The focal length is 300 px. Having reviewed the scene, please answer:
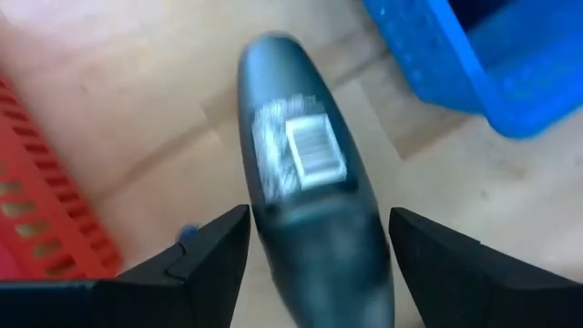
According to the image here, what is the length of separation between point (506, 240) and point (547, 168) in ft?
0.12

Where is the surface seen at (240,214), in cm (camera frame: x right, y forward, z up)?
(-1.7, 9.6, -1.5)

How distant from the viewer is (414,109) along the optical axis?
4.93 inches

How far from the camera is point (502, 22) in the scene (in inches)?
4.82

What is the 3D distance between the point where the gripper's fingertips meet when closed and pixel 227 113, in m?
0.06

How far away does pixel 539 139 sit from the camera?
5.23 inches

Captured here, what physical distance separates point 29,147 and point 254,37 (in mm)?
90

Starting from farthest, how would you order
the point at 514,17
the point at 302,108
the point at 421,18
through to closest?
1. the point at 514,17
2. the point at 302,108
3. the point at 421,18

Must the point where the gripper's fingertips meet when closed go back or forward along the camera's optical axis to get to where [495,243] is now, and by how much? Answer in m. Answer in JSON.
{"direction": "forward", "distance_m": 0.023}

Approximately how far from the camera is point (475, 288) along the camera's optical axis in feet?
0.21

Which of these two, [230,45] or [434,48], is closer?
[434,48]

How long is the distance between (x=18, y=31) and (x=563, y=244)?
245mm

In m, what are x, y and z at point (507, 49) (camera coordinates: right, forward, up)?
(0.089, 0.121, 0.049)

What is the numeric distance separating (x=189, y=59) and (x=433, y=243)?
10.6cm

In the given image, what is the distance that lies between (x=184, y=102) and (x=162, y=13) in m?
0.04

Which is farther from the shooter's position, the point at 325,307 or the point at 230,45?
the point at 230,45

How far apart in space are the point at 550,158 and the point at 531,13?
64mm

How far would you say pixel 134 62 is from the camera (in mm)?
112

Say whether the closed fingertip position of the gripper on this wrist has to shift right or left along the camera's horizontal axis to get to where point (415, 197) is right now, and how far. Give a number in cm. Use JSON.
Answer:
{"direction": "right", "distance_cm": 4.3}

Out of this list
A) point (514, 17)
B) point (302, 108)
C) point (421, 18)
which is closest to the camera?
point (421, 18)

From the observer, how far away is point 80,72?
0.362 feet

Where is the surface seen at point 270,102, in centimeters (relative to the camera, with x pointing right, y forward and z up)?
(-0.8, 9.9, 2.2)

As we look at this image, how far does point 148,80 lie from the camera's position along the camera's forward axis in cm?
11.3

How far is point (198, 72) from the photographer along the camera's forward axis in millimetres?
115

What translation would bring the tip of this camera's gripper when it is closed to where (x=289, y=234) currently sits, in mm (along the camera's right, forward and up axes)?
(-12, -19, -2)

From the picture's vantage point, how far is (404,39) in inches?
3.81

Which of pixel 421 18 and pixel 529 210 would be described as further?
pixel 529 210
